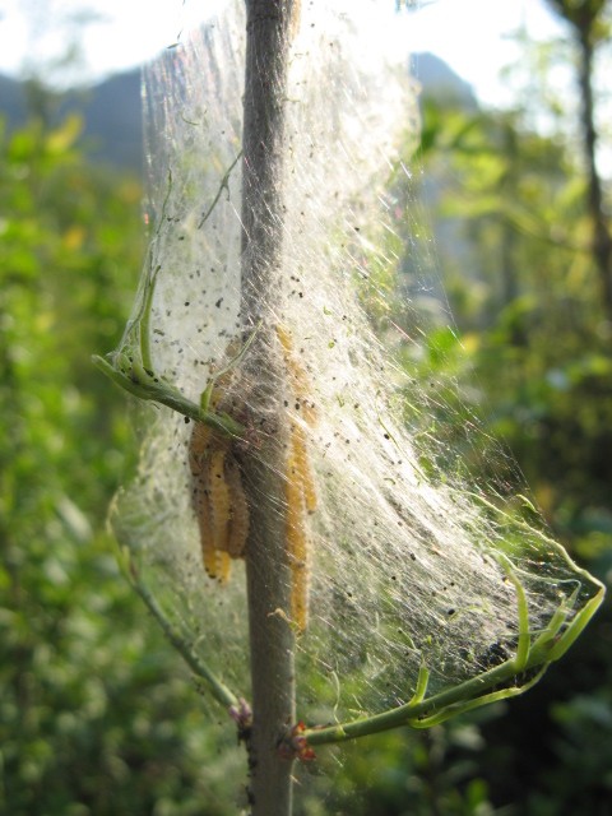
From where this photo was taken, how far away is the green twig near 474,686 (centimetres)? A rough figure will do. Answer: Roughly 14 centimetres
